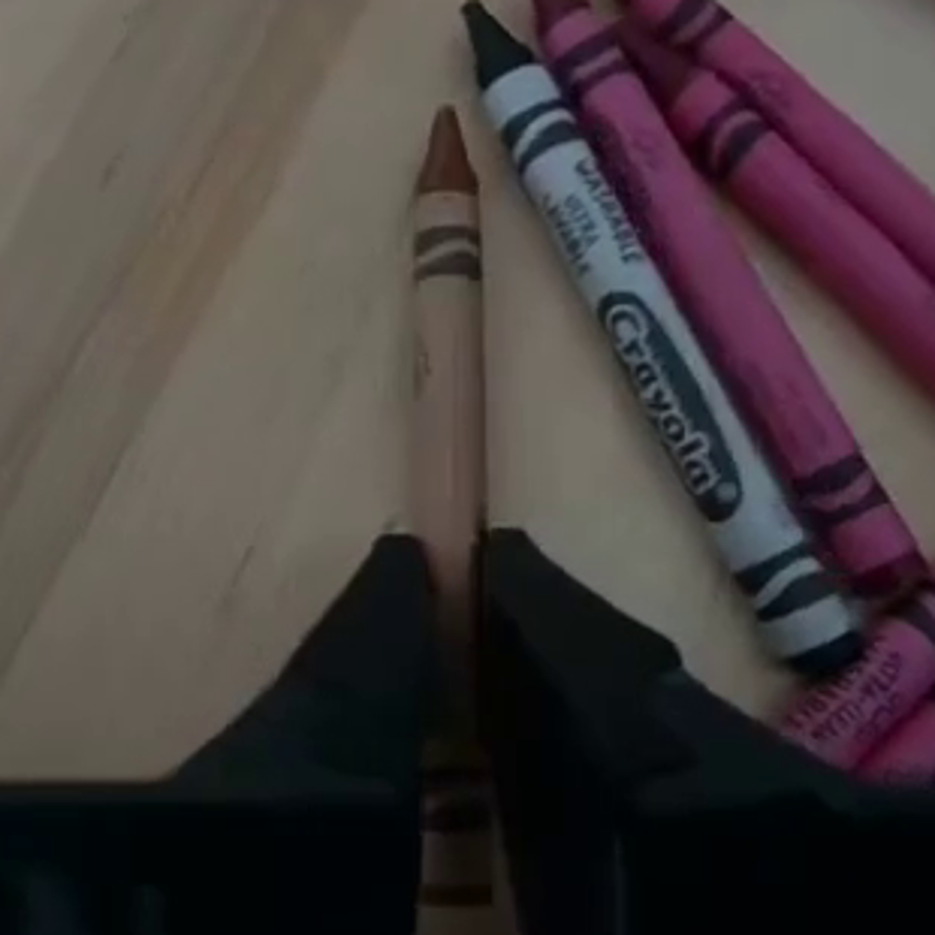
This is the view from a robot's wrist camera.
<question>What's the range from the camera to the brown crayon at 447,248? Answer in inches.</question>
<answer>4.5 in</answer>
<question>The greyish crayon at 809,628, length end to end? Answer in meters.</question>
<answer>0.089 m</answer>
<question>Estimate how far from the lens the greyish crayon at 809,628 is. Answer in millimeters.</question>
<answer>104 mm</answer>
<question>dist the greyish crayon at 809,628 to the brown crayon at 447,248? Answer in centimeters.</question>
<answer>5.8 cm</answer>
